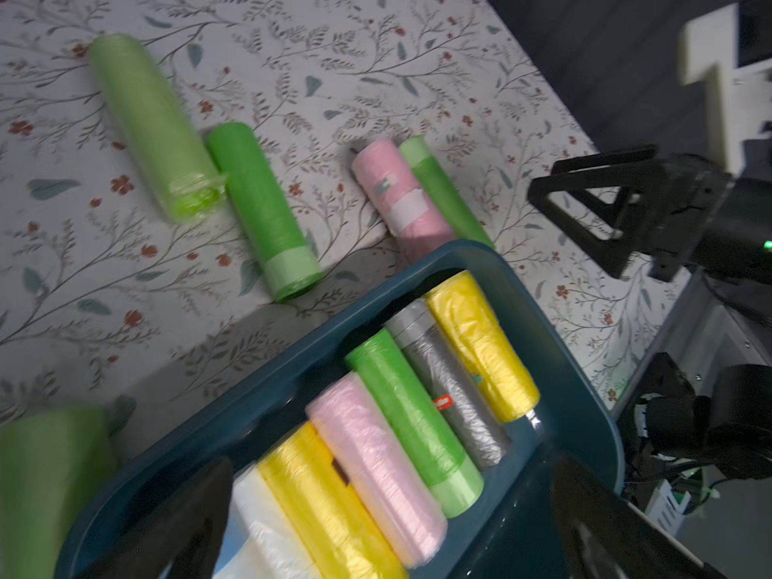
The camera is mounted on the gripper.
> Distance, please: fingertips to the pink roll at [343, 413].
~14.6 cm.
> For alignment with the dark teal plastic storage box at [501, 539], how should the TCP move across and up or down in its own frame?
Right 9.8 cm and down 22.6 cm.
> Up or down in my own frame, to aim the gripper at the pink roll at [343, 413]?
Down.
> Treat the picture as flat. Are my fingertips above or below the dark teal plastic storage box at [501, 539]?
Above.
